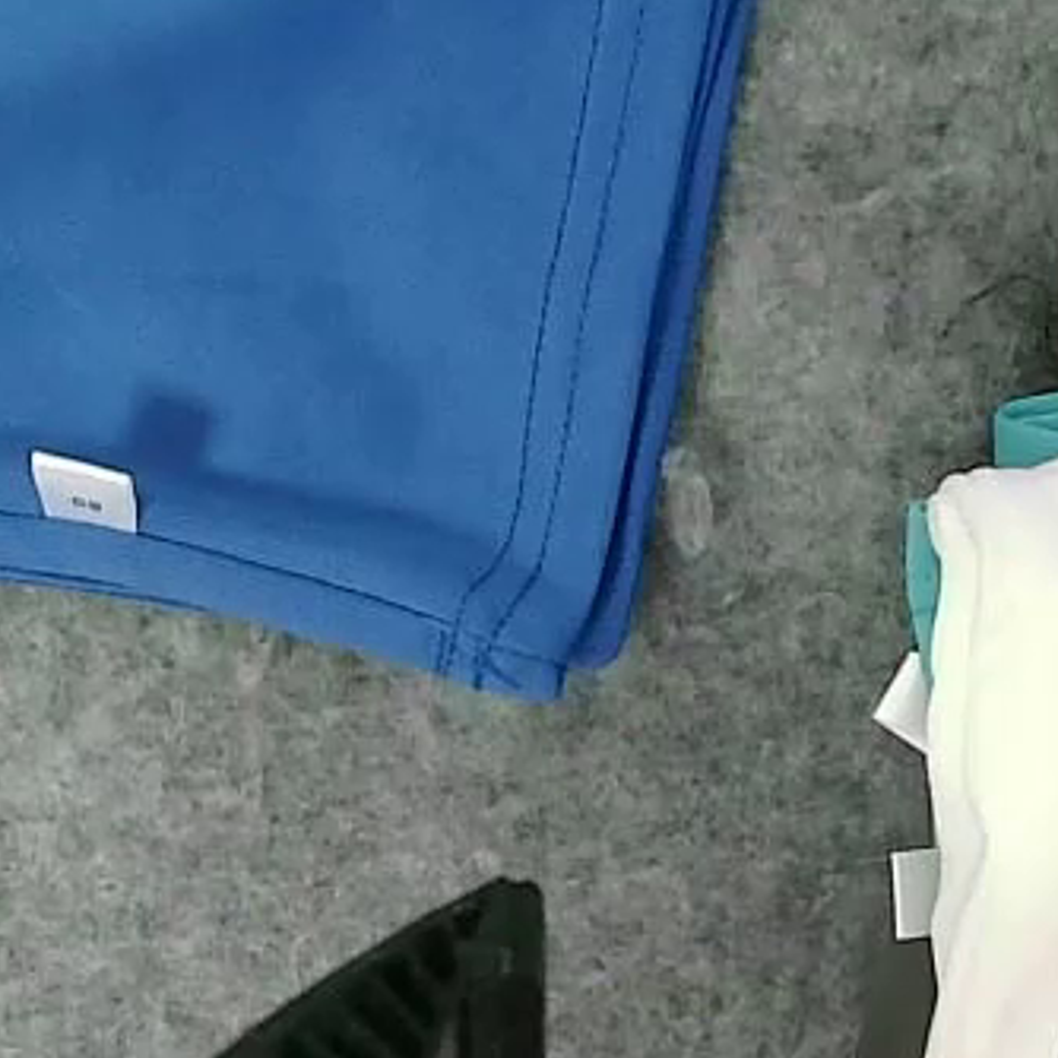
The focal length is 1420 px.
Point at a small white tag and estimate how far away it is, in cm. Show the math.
Position in the image: (93, 495)
Opposite edges: (37, 483), (133, 502)
Size in pixels = sqrt((133 - 37)^2 + (502 - 483)^2) = 98 px
True size: about 1.5 cm
Depth = focal length * true size / size in pixels = 1420 * 1.5 / 98 = 21.7 cm
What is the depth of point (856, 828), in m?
0.254
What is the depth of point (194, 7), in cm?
21.6
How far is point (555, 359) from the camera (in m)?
0.228
